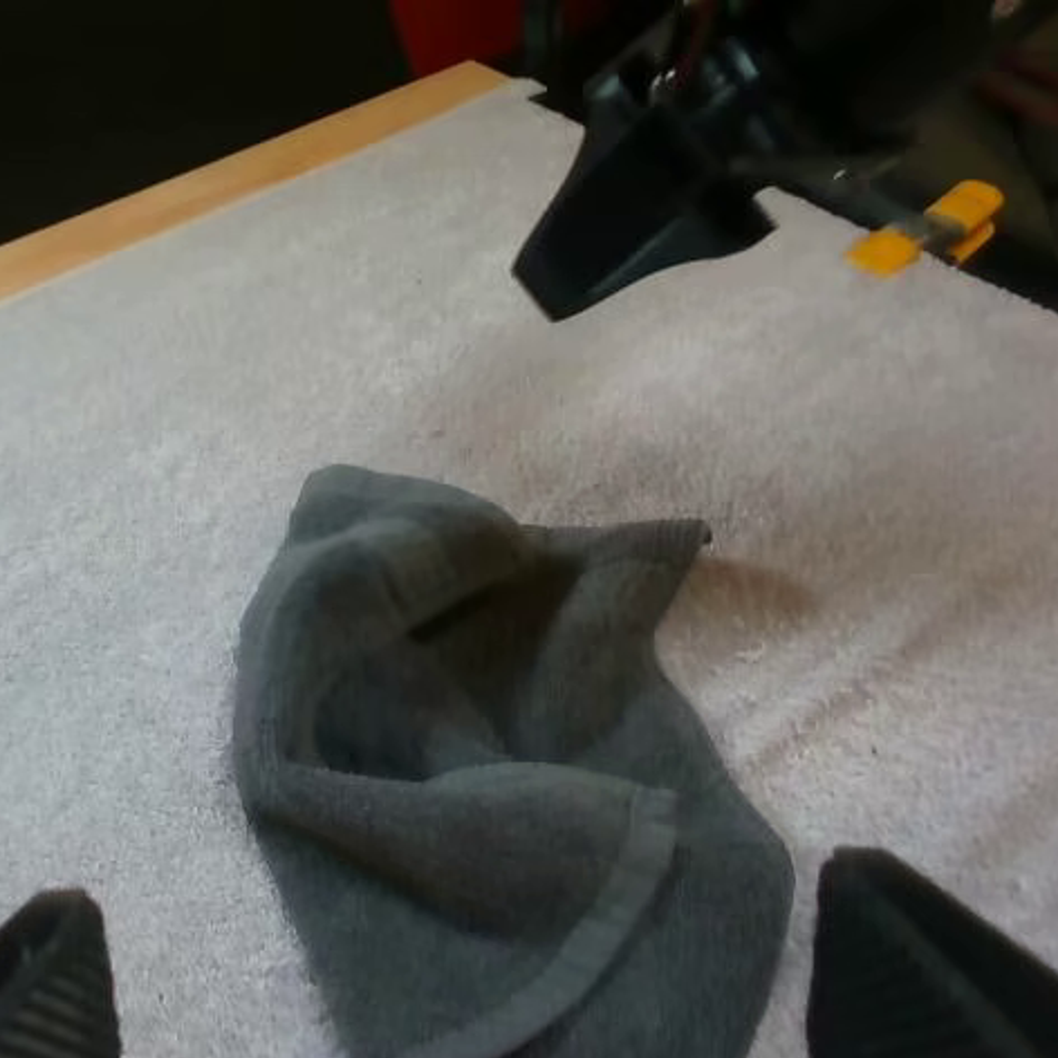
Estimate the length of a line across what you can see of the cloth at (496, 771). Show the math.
Real size ≈ 13.8 cm
Edge pixels: (238, 771), (725, 771)
Size in pixels = 725 − 238 = 487 px
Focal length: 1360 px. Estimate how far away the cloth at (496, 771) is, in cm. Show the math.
Distance = focal length × real size / size in pixels = 1360 × 13.8 / 487 = 38.5 cm
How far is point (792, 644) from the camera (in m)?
0.421
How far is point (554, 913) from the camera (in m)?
0.355
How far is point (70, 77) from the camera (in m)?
0.623
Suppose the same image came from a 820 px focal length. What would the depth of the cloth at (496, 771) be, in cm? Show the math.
Distance = focal length × real size / size in pixels = 820 × 13.8 / 487 = 23.2 cm
